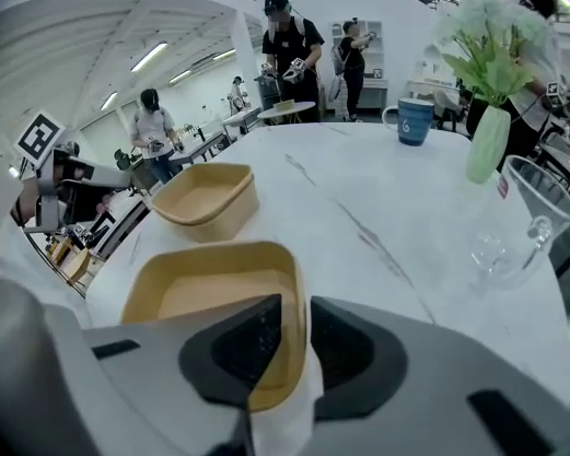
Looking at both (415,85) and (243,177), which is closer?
(243,177)

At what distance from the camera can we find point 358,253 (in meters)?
0.156

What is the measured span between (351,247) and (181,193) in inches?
11.47

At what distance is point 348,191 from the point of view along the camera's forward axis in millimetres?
220

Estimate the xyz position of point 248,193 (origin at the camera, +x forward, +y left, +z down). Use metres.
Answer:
(0.211, 0.048, -0.045)

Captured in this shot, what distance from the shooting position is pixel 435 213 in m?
0.157

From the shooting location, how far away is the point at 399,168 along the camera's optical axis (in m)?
0.228

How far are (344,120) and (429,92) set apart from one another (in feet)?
6.229

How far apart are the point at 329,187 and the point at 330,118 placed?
3333 mm

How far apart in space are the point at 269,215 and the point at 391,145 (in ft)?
0.984

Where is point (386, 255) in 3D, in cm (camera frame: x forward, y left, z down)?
(14.6, -10.0, 2.8)

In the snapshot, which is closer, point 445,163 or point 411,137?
point 445,163

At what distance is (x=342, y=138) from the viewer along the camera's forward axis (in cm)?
34.9

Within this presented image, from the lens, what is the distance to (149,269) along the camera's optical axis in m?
0.153

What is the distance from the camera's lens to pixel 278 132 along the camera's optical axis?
468 mm

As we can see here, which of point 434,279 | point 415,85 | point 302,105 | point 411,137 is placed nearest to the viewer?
point 434,279

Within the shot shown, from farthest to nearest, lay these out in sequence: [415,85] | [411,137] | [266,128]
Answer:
[415,85] > [266,128] > [411,137]

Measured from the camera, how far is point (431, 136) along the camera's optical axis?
289mm

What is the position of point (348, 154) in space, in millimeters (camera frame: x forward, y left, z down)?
(290, -123, -144)

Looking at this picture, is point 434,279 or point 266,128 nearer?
point 434,279

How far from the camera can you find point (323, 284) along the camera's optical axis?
145 mm

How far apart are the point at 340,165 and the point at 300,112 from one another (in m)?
1.252

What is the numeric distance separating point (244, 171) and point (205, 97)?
16.681 feet
